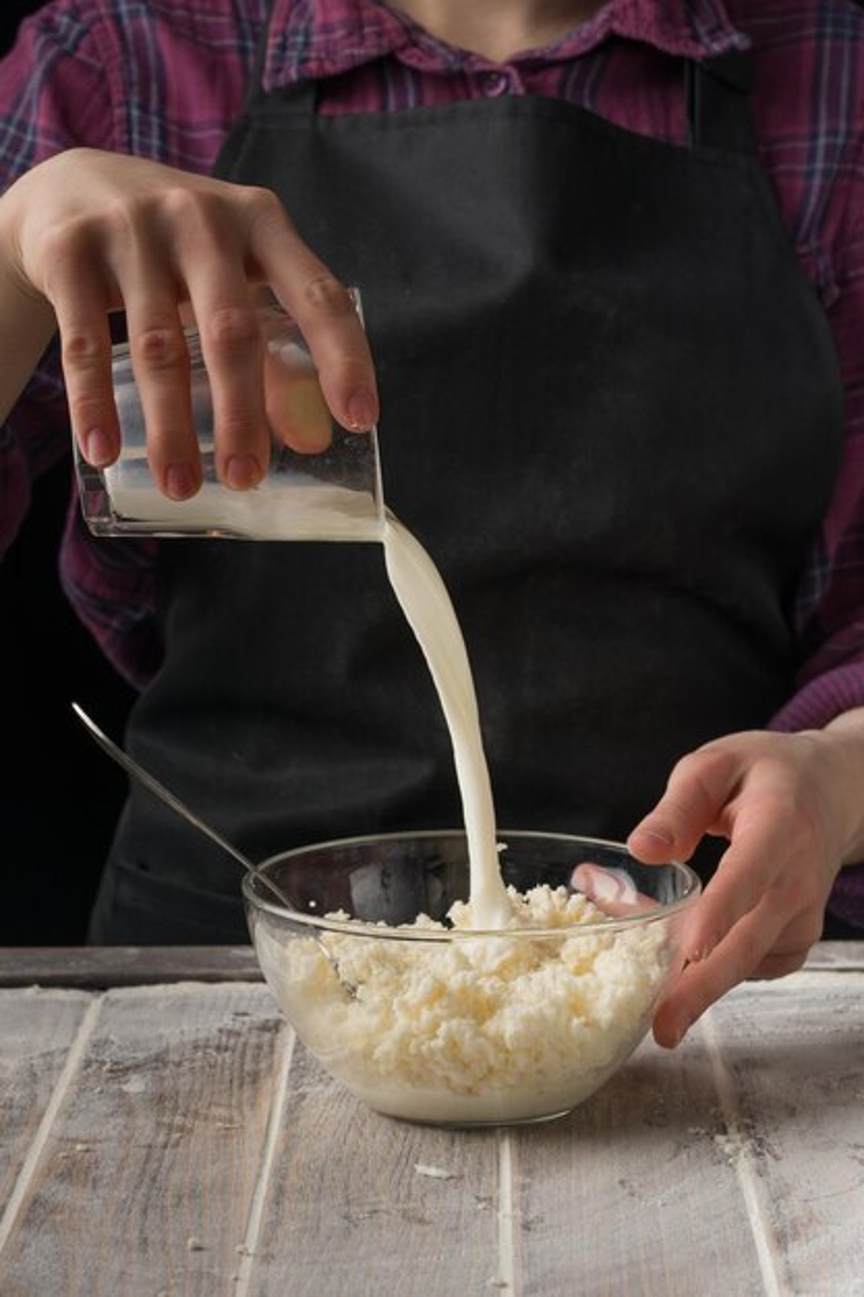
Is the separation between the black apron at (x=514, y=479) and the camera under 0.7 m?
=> No.
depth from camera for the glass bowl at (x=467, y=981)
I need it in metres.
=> 1.04 m.
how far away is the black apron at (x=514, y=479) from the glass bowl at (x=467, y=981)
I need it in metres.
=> 0.39 m.
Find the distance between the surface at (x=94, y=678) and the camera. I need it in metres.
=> 1.70 m.
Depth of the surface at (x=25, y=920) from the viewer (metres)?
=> 1.71 m.
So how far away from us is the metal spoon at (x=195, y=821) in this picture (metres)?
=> 1.12 m.
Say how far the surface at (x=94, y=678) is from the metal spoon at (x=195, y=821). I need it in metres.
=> 0.59 m.
